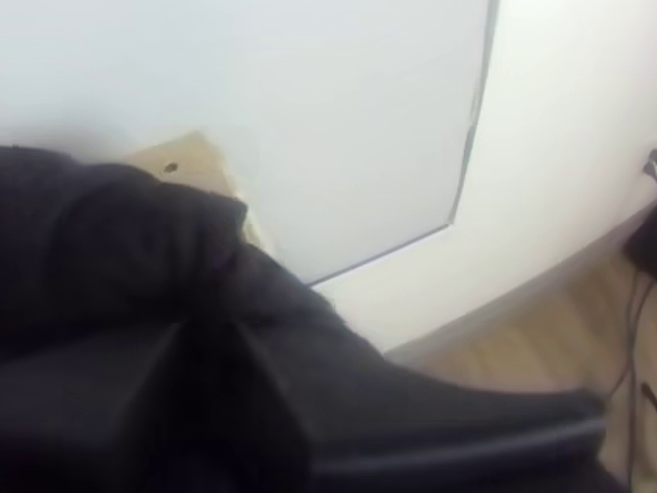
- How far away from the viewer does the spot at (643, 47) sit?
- Approximately 0.63 metres
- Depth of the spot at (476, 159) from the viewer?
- Approximately 0.61 metres
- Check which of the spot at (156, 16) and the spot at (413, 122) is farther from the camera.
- The spot at (413, 122)
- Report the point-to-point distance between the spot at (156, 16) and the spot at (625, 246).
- Approximately 1.29 metres
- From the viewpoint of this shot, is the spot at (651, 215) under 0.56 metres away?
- No
